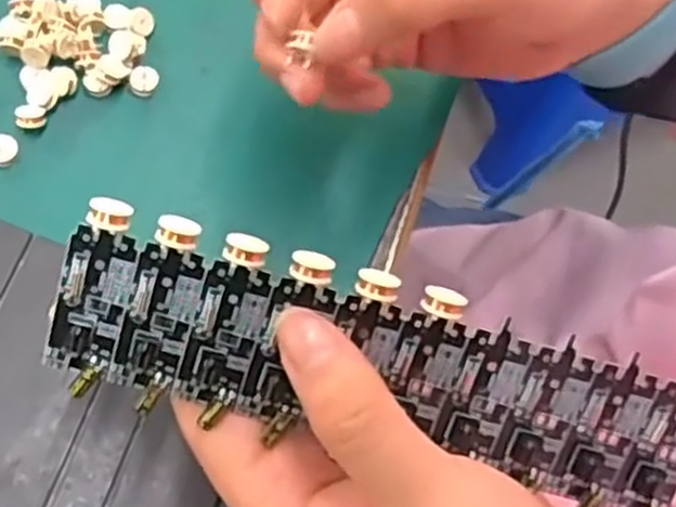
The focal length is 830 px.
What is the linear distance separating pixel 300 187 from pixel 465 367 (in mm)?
122

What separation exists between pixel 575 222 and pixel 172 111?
254mm

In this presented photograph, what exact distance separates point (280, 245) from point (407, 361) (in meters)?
0.105

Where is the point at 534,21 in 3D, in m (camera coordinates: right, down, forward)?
(0.051, -0.062, 0.227)

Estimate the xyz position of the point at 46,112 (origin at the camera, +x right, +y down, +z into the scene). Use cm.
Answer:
(-10.0, -4.8, 27.3)

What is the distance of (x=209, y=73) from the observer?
0.968 ft

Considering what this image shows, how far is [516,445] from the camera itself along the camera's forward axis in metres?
0.208

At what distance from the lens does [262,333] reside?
0.194m

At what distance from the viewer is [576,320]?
0.405 m

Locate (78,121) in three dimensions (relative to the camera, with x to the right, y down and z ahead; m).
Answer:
(-0.090, -0.046, 0.278)

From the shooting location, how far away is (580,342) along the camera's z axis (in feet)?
1.293

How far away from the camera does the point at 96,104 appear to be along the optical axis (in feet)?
0.923

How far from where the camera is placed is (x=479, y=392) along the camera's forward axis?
20.4cm

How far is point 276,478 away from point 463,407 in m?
0.048

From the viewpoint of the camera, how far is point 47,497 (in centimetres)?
22.3

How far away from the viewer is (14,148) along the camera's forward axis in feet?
0.881

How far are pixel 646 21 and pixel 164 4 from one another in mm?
163

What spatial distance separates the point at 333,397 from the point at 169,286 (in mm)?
45
